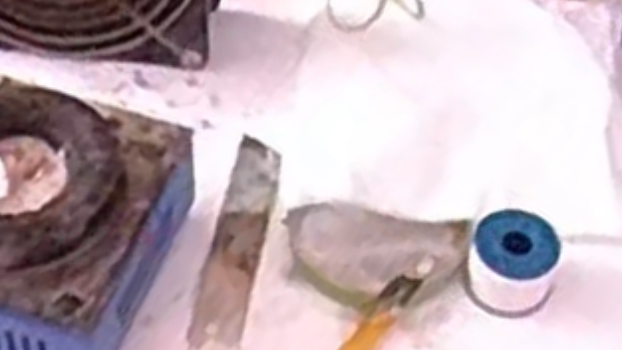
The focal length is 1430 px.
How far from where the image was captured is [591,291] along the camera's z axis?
0.508 m

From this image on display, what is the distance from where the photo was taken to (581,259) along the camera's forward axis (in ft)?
1.693

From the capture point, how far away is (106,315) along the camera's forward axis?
466 mm

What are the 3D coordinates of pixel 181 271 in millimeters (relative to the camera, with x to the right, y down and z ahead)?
(-46, 35, 511)

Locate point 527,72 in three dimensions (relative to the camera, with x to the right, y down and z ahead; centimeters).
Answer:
(8.2, -3.9, 54.5)

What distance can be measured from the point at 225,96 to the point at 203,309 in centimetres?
10.3

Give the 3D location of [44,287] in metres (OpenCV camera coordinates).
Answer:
(-0.086, 0.036, 0.457)

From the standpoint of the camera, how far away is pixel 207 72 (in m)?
0.577

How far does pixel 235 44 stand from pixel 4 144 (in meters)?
0.139

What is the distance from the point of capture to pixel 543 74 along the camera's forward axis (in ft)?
1.786

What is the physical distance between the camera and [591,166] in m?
0.533

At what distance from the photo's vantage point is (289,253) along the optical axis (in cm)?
52.1

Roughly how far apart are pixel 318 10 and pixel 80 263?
18.1 centimetres

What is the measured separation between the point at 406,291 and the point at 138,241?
95 mm

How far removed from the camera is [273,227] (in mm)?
527

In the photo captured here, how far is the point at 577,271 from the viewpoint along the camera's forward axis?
1.682 ft

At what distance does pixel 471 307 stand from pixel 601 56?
11.4cm

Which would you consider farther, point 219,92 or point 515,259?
point 219,92

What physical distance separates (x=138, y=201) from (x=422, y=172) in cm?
11.0
